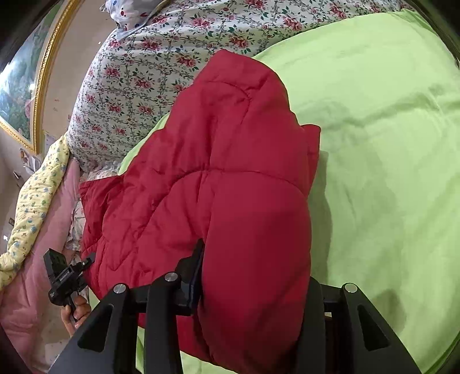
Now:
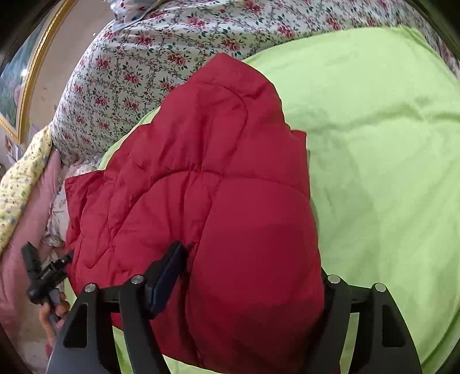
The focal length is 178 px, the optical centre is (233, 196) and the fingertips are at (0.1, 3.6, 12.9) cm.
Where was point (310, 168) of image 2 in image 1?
[327, 166]
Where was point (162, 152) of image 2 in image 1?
[174, 154]
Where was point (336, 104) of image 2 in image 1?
[350, 97]
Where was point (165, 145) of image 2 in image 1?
[176, 147]
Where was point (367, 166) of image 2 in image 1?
[386, 162]
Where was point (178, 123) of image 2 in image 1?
[185, 124]
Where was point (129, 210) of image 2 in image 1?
[152, 213]
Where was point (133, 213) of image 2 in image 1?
[155, 216]
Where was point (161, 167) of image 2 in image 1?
[175, 169]
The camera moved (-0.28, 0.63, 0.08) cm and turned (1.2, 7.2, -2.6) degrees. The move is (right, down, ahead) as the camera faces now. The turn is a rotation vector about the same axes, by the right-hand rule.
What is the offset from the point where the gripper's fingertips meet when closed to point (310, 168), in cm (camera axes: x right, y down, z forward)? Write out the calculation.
In image 1: (327, 166)
Lens distortion: too large to triangulate
Depth ≈ 17.3 cm
Right of the camera ≈ 8.1 cm
Down from the camera ≈ -2.9 cm
From the fingertips = (right, down, depth) - fingertips = (8.1, -2.9, 17.3) - (0.1, 3.6, 12.9) = (8.0, -6.5, 4.4) cm
Between the fingers? no
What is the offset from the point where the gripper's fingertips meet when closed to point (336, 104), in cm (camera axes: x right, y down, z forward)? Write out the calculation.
In image 1: (350, 97)
Lens distortion: too large to triangulate
Depth ≈ 18.6 cm
Right of the camera ≈ 13.9 cm
Down from the camera ≈ -12.5 cm
From the fingertips = (right, down, depth) - fingertips = (13.9, -12.5, 18.6) - (0.1, 3.6, 12.9) = (13.8, -16.1, 5.7) cm
Between the fingers? no
